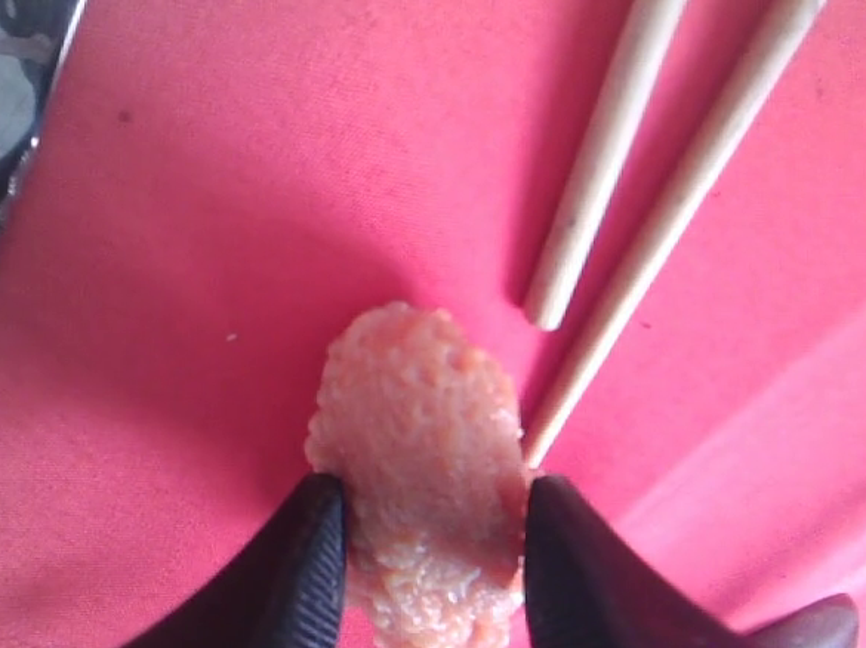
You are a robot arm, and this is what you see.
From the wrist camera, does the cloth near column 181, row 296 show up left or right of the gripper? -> Left.
